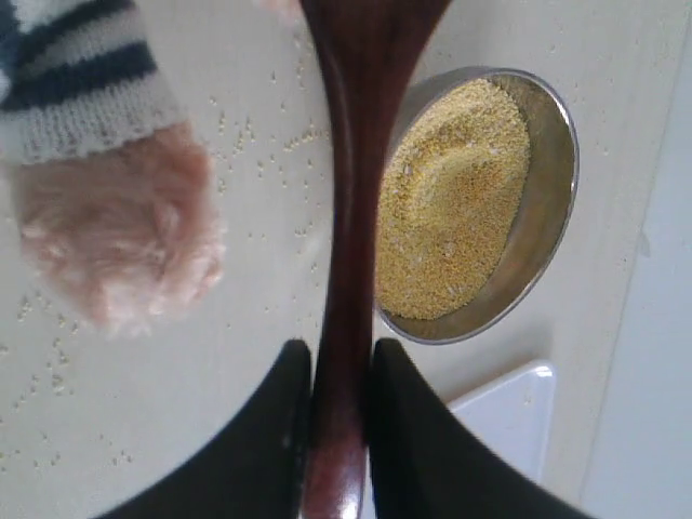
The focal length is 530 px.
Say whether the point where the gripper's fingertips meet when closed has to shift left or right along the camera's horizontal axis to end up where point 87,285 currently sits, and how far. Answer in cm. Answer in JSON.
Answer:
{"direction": "left", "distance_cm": 6.4}

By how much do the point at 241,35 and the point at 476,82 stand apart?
109 mm

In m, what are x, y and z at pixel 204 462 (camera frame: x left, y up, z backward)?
(0.018, -0.030, -0.071)

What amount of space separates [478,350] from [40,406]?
28.8 cm

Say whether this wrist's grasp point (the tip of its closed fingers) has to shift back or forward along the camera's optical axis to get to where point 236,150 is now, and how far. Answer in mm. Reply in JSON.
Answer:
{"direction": "forward", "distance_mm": 129}

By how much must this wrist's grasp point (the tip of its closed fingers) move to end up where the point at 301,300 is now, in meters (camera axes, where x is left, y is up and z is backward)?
(0.023, -0.004, -0.180)

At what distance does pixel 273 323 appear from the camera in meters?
0.295

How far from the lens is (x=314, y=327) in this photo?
31.2 cm

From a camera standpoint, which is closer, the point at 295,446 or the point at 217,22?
the point at 295,446

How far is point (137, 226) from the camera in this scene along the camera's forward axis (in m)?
0.137

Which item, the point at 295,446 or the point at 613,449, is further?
the point at 613,449

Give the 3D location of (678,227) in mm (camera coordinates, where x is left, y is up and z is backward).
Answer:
(-274, 8, -440)

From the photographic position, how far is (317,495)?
100 mm

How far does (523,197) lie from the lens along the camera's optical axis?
29.8 cm

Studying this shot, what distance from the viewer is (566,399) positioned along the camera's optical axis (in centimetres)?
50.3

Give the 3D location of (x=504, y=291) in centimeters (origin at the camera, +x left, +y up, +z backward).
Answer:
(-9.0, -3.0, -29.8)

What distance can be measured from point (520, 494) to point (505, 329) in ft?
1.200

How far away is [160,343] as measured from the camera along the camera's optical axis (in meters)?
0.263

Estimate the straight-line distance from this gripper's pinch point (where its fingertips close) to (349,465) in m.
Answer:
0.022

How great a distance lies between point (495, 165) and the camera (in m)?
0.284

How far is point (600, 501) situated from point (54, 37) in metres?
0.665

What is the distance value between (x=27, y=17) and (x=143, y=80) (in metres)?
0.035

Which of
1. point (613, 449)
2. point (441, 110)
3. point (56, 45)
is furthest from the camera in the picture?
point (613, 449)

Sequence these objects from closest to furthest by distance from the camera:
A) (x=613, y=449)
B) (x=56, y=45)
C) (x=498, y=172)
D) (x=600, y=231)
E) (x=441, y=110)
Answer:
(x=56, y=45), (x=441, y=110), (x=498, y=172), (x=600, y=231), (x=613, y=449)

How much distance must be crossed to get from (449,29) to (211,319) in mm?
198

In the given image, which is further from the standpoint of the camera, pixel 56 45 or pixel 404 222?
pixel 404 222

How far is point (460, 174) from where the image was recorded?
27.8 centimetres
